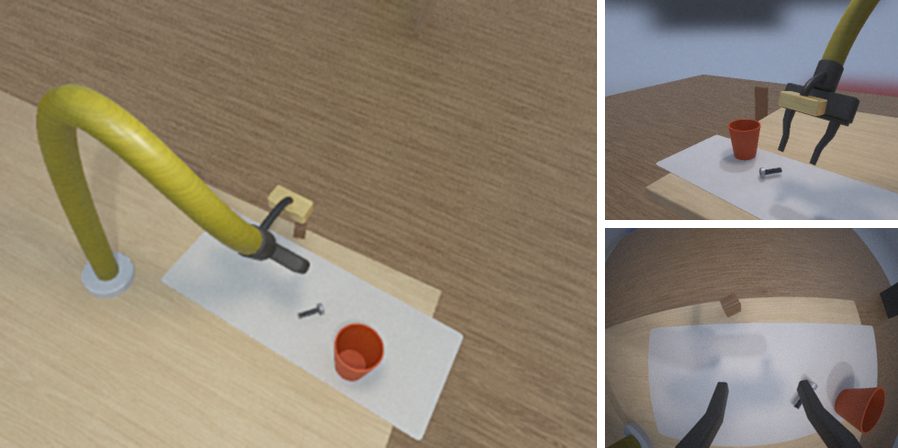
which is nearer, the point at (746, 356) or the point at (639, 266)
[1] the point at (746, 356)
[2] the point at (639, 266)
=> 1
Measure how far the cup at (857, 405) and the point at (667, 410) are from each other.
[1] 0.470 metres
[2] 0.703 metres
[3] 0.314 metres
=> 3
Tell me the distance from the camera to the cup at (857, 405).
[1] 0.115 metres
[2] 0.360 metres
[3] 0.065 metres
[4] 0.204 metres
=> 1
